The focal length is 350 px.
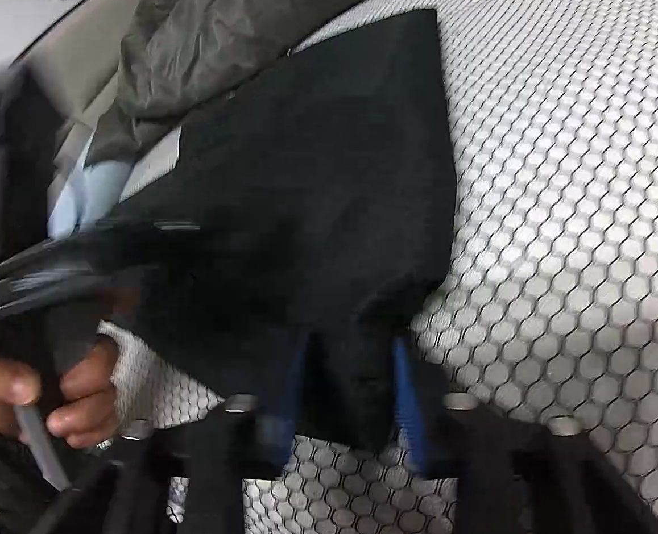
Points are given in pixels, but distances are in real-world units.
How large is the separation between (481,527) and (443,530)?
61 millimetres

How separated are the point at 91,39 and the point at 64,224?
0.990m

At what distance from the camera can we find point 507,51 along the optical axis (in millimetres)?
162

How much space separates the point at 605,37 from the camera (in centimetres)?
11.8

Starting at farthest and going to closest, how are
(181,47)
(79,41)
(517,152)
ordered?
1. (79,41)
2. (181,47)
3. (517,152)

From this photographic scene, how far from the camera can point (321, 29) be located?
0.403 metres

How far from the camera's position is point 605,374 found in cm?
7.8

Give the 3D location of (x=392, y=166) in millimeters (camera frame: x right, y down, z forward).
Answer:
(31, -49, 164)

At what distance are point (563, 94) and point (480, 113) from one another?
0.151 ft

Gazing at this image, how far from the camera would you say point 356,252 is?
154 millimetres

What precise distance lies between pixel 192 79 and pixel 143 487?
2.098 ft

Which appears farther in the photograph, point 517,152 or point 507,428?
point 517,152

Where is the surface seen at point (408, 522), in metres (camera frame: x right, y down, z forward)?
(0.026, 0.088, 0.093)

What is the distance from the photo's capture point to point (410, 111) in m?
0.169

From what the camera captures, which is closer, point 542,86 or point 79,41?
point 542,86

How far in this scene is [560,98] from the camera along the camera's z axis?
0.126 meters

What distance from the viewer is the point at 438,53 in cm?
18.9

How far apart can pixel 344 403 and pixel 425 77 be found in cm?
17.8

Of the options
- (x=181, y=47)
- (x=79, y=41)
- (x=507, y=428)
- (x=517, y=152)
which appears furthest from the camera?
(x=79, y=41)

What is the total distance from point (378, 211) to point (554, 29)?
17.0 centimetres

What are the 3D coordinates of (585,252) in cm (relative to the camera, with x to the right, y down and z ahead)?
(8.9, -0.4, 9.8)

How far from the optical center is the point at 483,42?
179 millimetres

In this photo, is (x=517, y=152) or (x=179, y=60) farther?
(x=179, y=60)
